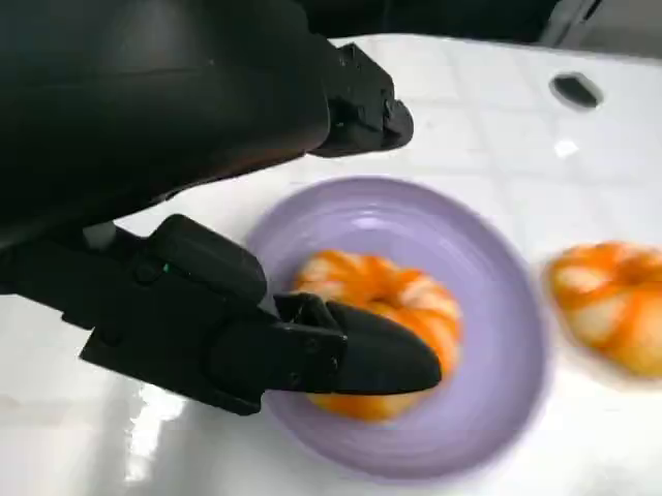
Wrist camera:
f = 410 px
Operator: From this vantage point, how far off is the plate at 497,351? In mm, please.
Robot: Around 261 millimetres.
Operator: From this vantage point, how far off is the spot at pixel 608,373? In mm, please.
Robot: Around 270 millimetres.
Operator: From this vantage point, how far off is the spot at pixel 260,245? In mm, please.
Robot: Around 263 millimetres.
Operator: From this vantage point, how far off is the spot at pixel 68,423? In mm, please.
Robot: Around 209 millimetres.
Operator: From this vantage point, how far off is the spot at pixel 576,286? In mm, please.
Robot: Around 275 millimetres.
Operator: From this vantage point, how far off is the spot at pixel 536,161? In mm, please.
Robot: Around 379 millimetres.
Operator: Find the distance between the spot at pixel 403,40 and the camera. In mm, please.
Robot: It's 457 millimetres away.
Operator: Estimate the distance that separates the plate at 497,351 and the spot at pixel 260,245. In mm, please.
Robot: About 167 millimetres apart.
